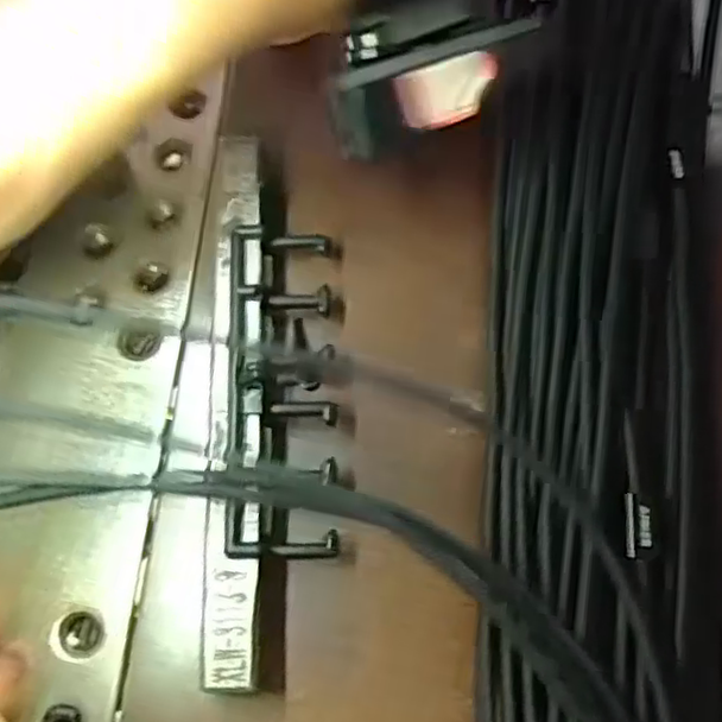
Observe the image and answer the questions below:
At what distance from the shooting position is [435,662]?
0.228m

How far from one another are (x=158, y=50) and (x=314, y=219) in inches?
3.53

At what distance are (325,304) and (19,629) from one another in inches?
5.37

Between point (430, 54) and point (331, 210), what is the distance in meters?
0.070

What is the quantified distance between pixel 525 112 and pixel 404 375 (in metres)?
0.097

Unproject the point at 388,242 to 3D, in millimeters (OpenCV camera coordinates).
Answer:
(10, -42, 275)

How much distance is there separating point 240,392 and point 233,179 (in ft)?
0.248

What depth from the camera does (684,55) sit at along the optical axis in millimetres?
305

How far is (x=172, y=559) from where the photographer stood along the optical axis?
0.241m

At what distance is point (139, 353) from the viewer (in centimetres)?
26.3

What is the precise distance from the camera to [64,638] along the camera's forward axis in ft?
0.764

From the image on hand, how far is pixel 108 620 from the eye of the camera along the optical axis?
235 millimetres

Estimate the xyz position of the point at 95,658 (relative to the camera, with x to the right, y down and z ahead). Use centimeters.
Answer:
(-8.0, 9.0, 23.2)

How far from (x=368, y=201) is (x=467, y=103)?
0.056 m

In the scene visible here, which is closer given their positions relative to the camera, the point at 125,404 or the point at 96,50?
the point at 96,50

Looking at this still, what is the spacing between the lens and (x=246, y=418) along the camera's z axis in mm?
237

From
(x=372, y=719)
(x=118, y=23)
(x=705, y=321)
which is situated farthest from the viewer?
(x=705, y=321)

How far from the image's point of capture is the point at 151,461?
0.250 m

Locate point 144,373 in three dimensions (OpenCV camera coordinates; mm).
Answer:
(-73, 4, 260)

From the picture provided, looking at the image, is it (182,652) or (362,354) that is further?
(362,354)

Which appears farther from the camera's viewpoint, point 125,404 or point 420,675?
point 125,404

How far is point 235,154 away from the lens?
10.42 inches

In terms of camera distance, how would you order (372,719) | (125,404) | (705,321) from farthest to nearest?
(705,321)
(125,404)
(372,719)
